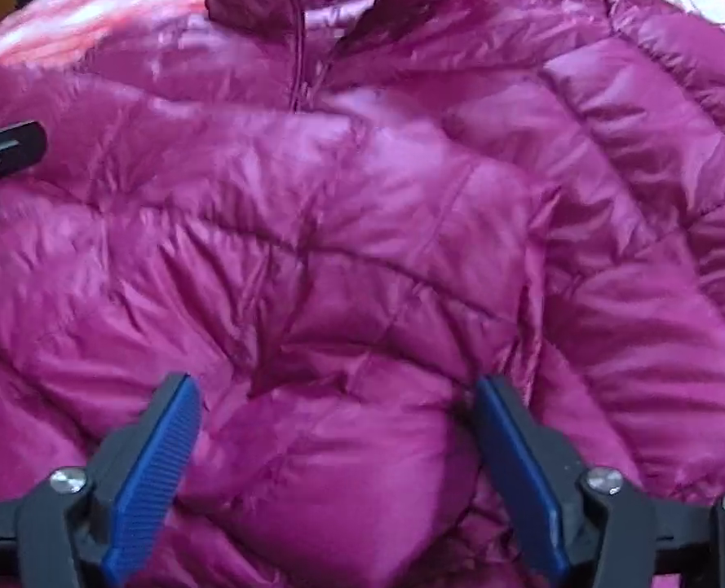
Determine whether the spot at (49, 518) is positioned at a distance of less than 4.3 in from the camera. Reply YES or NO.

YES

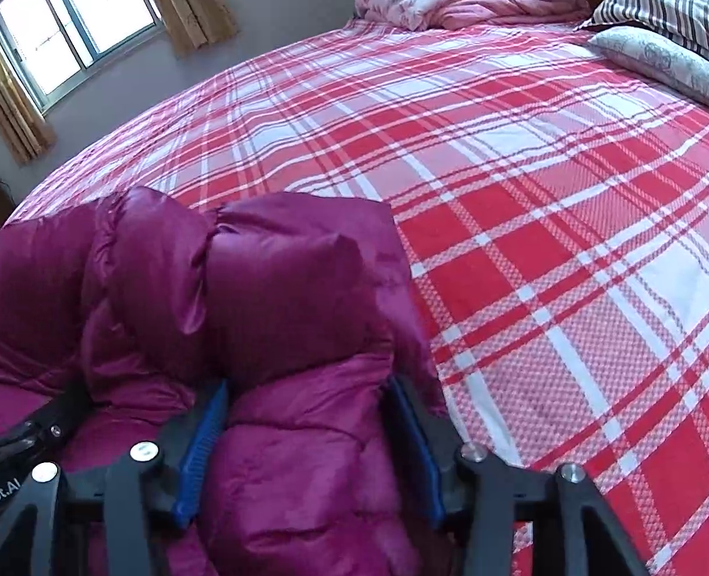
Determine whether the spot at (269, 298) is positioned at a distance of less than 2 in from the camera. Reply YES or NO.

NO

